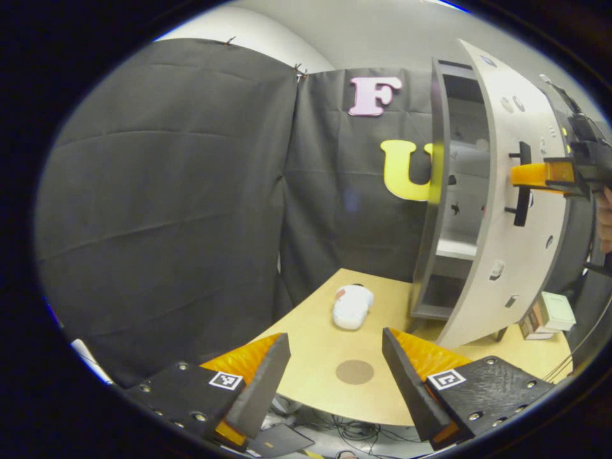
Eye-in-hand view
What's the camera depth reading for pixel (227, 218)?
85.9cm

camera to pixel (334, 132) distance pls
94.2cm

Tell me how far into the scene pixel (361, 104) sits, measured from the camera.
85.9cm

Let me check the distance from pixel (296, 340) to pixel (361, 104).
123.0cm

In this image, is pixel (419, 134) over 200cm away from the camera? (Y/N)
N

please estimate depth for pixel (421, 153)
77.5cm

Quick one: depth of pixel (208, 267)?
80.2cm

